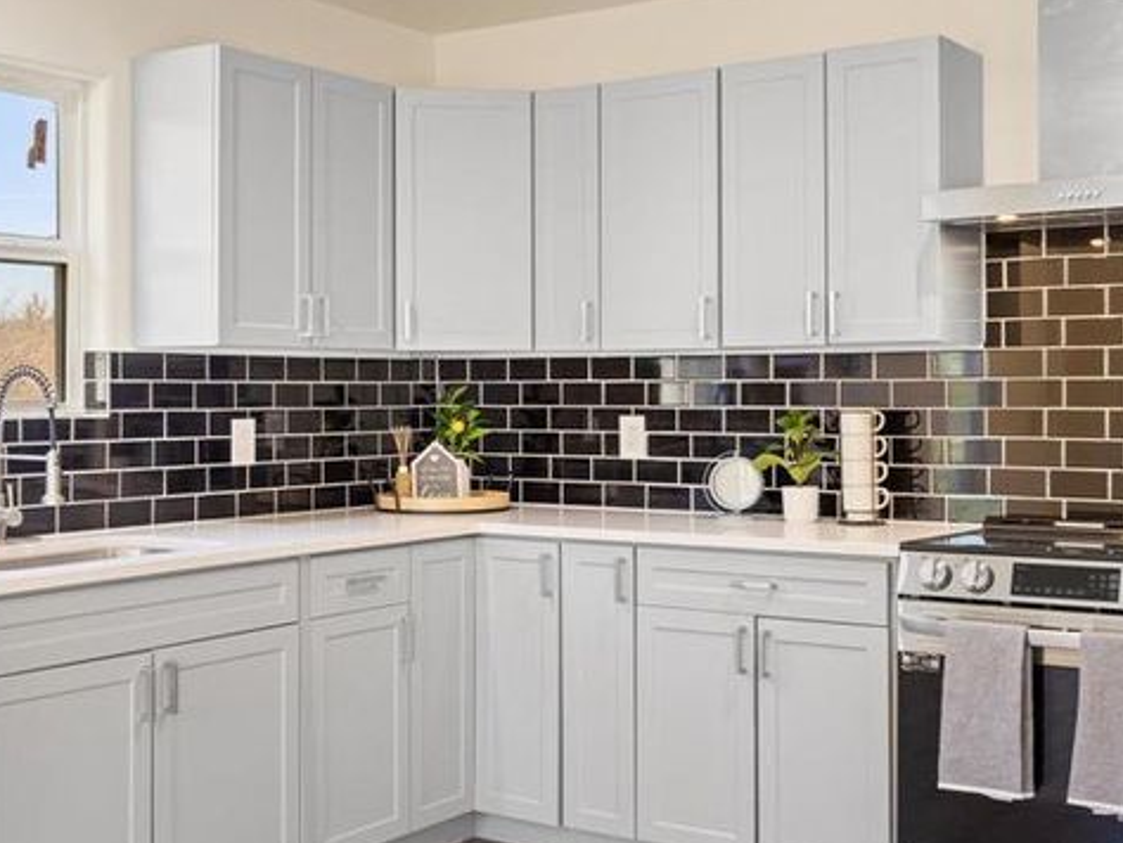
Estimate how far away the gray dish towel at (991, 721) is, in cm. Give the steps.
Opposite edges: (987, 622), (987, 798)
Physical size ≈ 39.3 cm
Apparent size = 798 - 622 = 176 px
Focal length ≈ 1570 px
Distance from the camera = focal length · physical size / apparent size = 1570 · 39.3 / 176 = 350.6 cm
